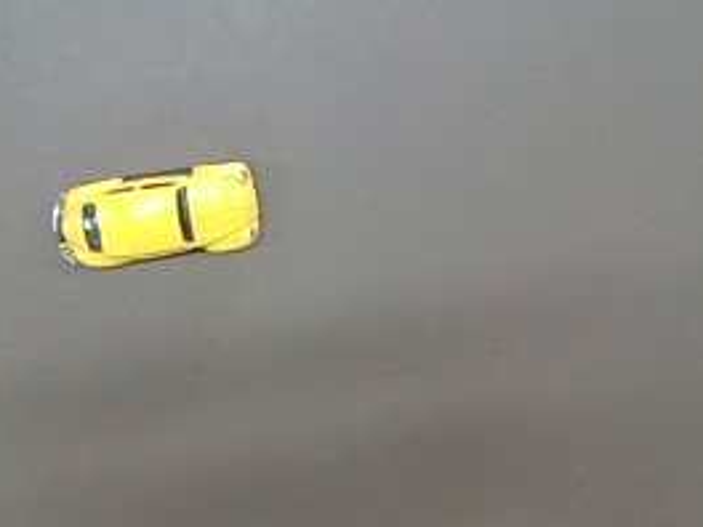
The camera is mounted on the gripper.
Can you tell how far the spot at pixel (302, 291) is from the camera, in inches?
22.8

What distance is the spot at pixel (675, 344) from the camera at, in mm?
600

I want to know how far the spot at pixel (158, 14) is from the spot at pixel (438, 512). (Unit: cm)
32.3

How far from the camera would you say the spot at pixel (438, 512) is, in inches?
23.8

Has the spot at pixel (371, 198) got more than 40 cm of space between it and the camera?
yep

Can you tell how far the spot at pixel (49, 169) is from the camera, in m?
0.557

